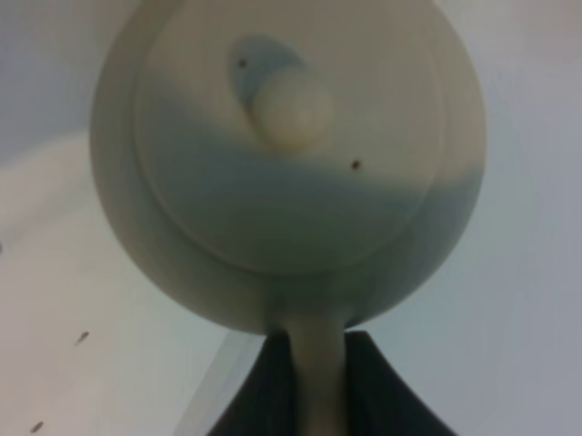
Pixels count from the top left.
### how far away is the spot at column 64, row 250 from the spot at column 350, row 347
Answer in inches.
about 8 in

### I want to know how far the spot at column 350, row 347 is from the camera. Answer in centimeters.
about 11 cm

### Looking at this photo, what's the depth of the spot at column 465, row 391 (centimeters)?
about 50 cm

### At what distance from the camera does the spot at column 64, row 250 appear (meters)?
about 0.26 m

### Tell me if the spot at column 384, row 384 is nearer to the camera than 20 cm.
yes

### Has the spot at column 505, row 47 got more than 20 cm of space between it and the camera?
yes

